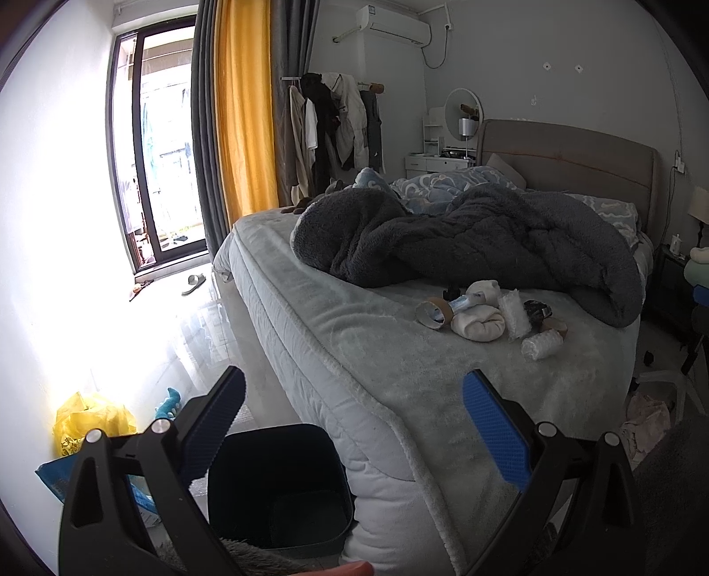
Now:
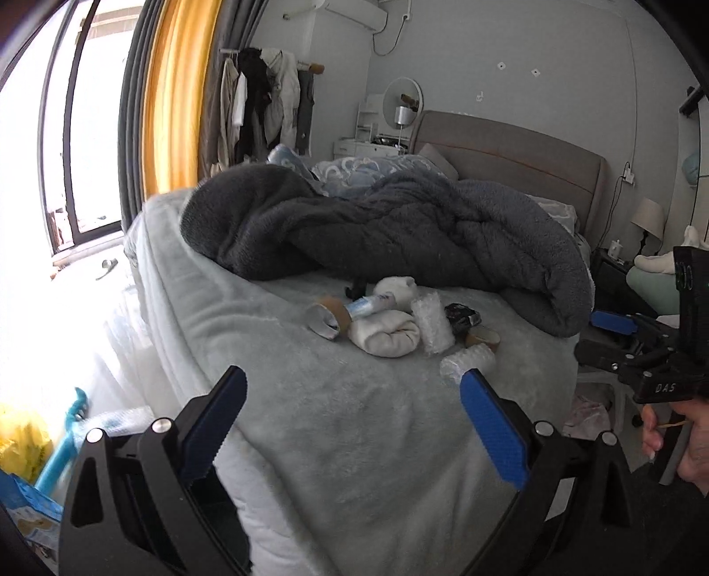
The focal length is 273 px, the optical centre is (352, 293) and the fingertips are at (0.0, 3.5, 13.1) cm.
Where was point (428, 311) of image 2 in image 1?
[510, 304]
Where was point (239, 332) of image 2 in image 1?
[362, 327]
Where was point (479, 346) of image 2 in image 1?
[550, 330]
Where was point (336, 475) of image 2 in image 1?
[448, 422]
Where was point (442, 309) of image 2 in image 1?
[521, 303]
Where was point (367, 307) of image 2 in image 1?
[465, 303]
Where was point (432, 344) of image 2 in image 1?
[514, 330]
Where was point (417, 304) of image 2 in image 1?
[502, 299]
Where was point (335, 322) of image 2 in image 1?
[441, 315]
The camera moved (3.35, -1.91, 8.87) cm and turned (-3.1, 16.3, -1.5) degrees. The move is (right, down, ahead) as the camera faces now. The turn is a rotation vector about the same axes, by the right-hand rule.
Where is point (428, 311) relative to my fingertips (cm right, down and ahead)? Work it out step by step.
Match in image 1: (510, 304)
Lens distortion: too large to triangulate
Estimated depth ≈ 29.0 cm
Right of the camera ≈ 8.3 cm
Down from the camera ≈ 2.0 cm
From the fingertips = (right, down, depth) − fingertips = (8.3, 2.0, 29.0) − (0.0, 3.5, 13.1) = (8.3, -1.5, 15.9) cm
Between the fingers? no
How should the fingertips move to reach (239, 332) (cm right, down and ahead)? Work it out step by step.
Match in image 1: (362, 327)
Lens distortion: too large to triangulate
Estimated depth ≈ 29.5 cm
Right of the camera ≈ -13.1 cm
Down from the camera ≈ 4.5 cm
From the fingertips = (right, down, depth) − fingertips = (-13.1, 4.5, 29.5) − (0.0, 3.5, 13.1) = (-13.1, 1.0, 16.4) cm
Between the fingers? no
